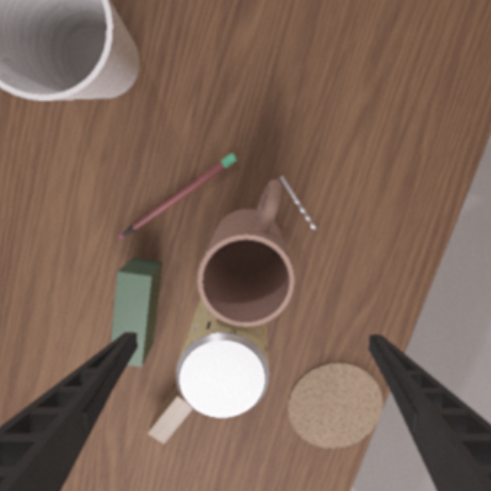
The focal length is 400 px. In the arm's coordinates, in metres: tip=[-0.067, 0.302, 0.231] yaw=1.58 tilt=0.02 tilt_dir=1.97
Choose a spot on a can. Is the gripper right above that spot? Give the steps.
Can: at (222, 365)
Going straight down, the gripper lands at: (253, 216)
Gap right in the image: about -0.020 m
Gap up in the image: about -0.085 m
Image right, in the arm's axes = (cos(yaw), sin(yaw)) = (cos(1.58), sin(1.58)) = (-0.009, 1.000)
Image up, in the arm's axes = (-sin(yaw), cos(yaw)) = (-1.000, -0.009)
Move = gap right * image right + gap up * image up = -0.020 * (-0.009, 1.000) + (-0.085) * (-1.000, -0.009) = (0.085, -0.019) m
Target = tip + move = (-0.067, 0.302) + (0.085, -0.019) = (0.018, 0.283) m
Length of the move = sqrt(0.085^2 + (-0.019)^2) = 0.087 m
Lined up (within 0.02 m)? 0.087 >= 0.02, so no
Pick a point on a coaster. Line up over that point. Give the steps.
Coaster: at (334, 404)
Going straight down, the gripper lands at: (253, 216)
Gap right in the image: about 0.089 m
Gap up in the image: about -0.199 m
Image right, in the arm's axes = (cos(yaw), sin(yaw)) = (cos(1.58), sin(1.58)) = (-0.009, 1.000)
Image up, in the arm's axes = (-sin(yaw), cos(yaw)) = (-1.000, -0.009)
Move = gap right * image right + gap up * image up = 0.089 * (-0.009, 1.000) + (-0.199) * (-1.000, -0.009) = (0.198, 0.091) m
Target = tip + move = (-0.067, 0.302) + (0.198, 0.091) = (0.131, 0.393) m
Length of the move = sqrt(0.198^2 + 0.091^2) = 0.218 m
Already lined up (within 0.02 m)? 0.218 >= 0.02, so no
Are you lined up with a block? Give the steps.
Block: at (137, 304)
Going straight down, the gripper lands at: (253, 216)
Gap right in the image: about -0.100 m
Gap up in the image: about -0.072 m
Image right, in the arm's axes = (cos(yaw), sin(yaw)) = (cos(1.58), sin(1.58)) = (-0.009, 1.000)
Image up, in the arm's axes = (-sin(yaw), cos(yaw)) = (-1.000, -0.009)
Move = gap right * image right + gap up * image up = -0.100 * (-0.009, 1.000) + (-0.072) * (-1.000, -0.009) = (0.073, -0.099) m
Target = tip + move = (-0.067, 0.302) + (0.073, -0.099) = (0.006, 0.203) m
Length of the move = sqrt(0.073^2 + (-0.099)^2) = 0.123 m
Lined up (within 0.02 m)? 0.123 >= 0.02, so no
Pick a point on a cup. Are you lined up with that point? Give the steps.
Cup: at (44, 23)
Going straight down, the gripper lands at: (253, 216)
Gap right in the image: about -0.163 m
Gap up in the image: about 0.153 m
Image right, in the arm's axes = (cos(yaw), sin(yaw)) = (cos(1.58), sin(1.58)) = (-0.009, 1.000)
Image up, in the arm's axes = (-sin(yaw), cos(yaw)) = (-1.000, -0.009)
Move = gap right * image right + gap up * image up = -0.163 * (-0.009, 1.000) + 0.153 * (-1.000, -0.009) = (-0.152, -0.164) m
Target = tip + move = (-0.067, 0.302) + (-0.152, -0.164) = (-0.219, 0.138) m
Length of the move = sqrt((-0.152)^2 + (-0.164)^2) = 0.224 m
Lined up (within 0.02 m)? 0.224 >= 0.02, so no
